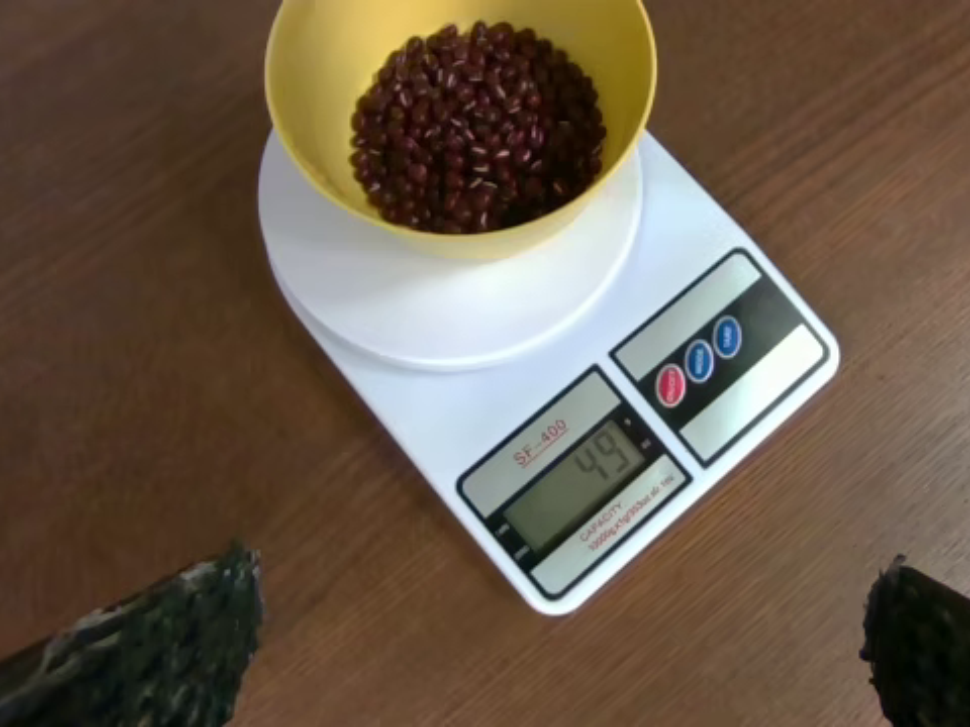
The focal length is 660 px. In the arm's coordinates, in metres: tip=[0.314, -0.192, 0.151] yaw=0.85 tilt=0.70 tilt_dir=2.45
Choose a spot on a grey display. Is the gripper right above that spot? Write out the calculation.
Grey display: at (595, 475)
Going straight down, the gripper lands at: (578, 558)
Gap right in the image: about 0.005 m
Gap up in the image: about 0.029 m
Image right, in the arm's axes = (cos(yaw), sin(yaw)) = (cos(0.85), sin(0.85)) = (0.660, 0.751)
Image up, in the arm's axes = (-sin(yaw), cos(yaw)) = (-0.751, 0.660)
Move = gap right * image right + gap up * image up = 0.005 * (0.660, 0.751) + 0.029 * (-0.751, 0.660) = (-0.018, 0.023) m
New position = tip + move = (0.314, -0.192) + (-0.018, 0.023) = (0.296, -0.169) m
Distance to move = sqrt((-0.018)^2 + 0.023^2) = 0.029 m
Lined up (within 0.02 m)? 0.029 >= 0.02, so no
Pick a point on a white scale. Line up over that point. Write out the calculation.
White scale: at (433, 303)
Going straight down, the gripper lands at: (578, 558)
Gap right in the image: about -0.052 m
Gap up in the image: about 0.087 m
Image right, in the arm's axes = (cos(yaw), sin(yaw)) = (cos(0.85), sin(0.85)) = (0.660, 0.751)
Image up, in the arm's axes = (-sin(yaw), cos(yaw)) = (-0.751, 0.660)
Move = gap right * image right + gap up * image up = -0.052 * (0.660, 0.751) + 0.087 * (-0.751, 0.660) = (-0.100, 0.018) m
New position = tip + move = (0.314, -0.192) + (-0.100, 0.018) = (0.214, -0.174) m
Distance to move = sqrt((-0.100)^2 + 0.018^2) = 0.102 m
Lined up to begin with (within 0.02 m)? 0.102 >= 0.02, so no
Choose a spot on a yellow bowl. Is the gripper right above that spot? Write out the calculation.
Yellow bowl: at (615, 81)
Going straight down, the gripper lands at: (578, 558)
Gap right in the image: about 0.011 m
Gap up in the image: about 0.160 m
Image right, in the arm's axes = (cos(yaw), sin(yaw)) = (cos(0.85), sin(0.85)) = (0.660, 0.751)
Image up, in the arm's axes = (-sin(yaw), cos(yaw)) = (-0.751, 0.660)
Move = gap right * image right + gap up * image up = 0.011 * (0.660, 0.751) + 0.160 * (-0.751, 0.660) = (-0.113, 0.114) m
New position = tip + move = (0.314, -0.192) + (-0.113, 0.114) = (0.201, -0.078) m
Distance to move = sqrt((-0.113)^2 + 0.114^2) = 0.161 m
Lined up (within 0.02 m)? 0.161 >= 0.02, so no
